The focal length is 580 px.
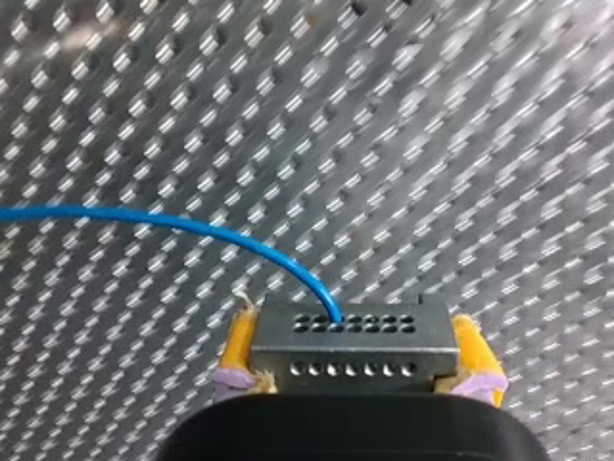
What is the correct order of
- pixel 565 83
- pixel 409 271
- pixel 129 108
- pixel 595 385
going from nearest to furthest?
1. pixel 565 83
2. pixel 129 108
3. pixel 409 271
4. pixel 595 385

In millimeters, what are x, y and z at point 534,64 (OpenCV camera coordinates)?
(94, -69, 237)

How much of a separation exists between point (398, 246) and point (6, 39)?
0.652 ft

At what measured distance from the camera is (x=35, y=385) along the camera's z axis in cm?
36.5

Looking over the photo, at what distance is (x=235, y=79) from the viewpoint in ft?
0.845

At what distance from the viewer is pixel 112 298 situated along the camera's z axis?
32.5cm

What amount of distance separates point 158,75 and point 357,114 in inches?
3.51

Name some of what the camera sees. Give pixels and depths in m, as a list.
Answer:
- connector (352, 348): 0.118 m

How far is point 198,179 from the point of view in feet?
0.929

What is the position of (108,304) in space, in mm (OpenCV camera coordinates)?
(-110, 41, 329)

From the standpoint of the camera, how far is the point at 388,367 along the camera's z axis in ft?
0.391

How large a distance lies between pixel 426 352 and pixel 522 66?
0.166 m

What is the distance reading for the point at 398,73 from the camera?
9.70 inches

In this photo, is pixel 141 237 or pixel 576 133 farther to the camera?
pixel 141 237

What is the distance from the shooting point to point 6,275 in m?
0.326

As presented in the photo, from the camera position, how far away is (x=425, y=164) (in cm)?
26.4

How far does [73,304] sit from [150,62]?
150 millimetres

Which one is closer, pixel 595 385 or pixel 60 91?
pixel 60 91
